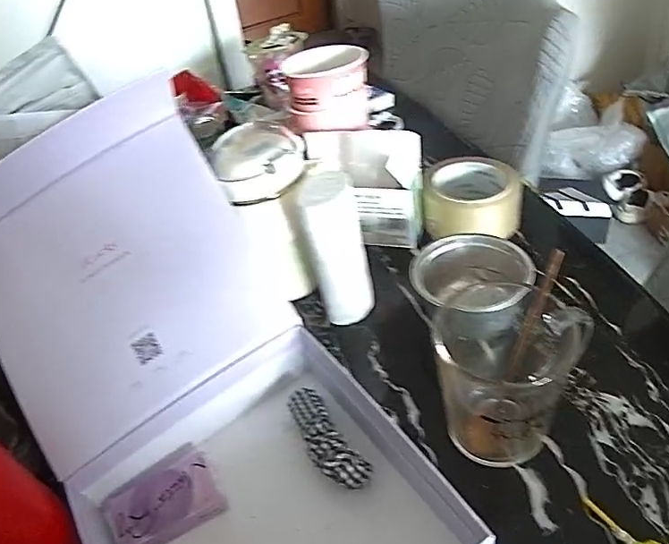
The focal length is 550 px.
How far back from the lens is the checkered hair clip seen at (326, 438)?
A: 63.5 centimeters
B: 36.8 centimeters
B
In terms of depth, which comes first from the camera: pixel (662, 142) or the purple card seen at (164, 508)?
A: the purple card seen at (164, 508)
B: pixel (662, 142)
A
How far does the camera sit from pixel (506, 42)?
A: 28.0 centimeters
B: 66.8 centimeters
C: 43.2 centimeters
B
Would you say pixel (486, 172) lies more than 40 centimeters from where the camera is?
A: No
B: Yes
B
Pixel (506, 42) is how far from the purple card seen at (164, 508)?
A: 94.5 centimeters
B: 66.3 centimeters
B
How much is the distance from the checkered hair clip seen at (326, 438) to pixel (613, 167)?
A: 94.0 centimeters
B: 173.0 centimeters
B
